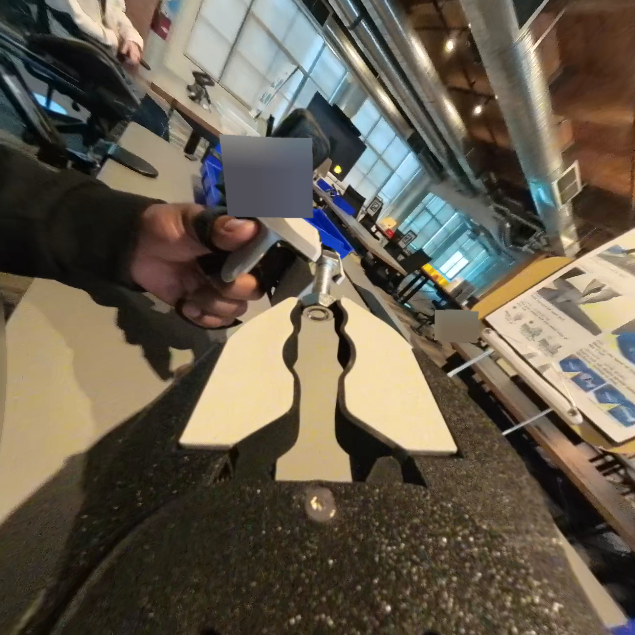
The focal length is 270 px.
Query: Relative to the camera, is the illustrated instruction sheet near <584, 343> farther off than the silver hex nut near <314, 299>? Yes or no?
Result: yes
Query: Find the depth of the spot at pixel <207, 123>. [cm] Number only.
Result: 150.2
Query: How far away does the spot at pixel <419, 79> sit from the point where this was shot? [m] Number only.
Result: 4.319
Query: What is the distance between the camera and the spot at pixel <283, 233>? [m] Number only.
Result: 0.145
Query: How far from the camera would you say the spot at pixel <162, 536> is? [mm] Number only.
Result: 44
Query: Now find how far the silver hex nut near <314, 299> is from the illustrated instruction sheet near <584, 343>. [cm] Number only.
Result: 60.4
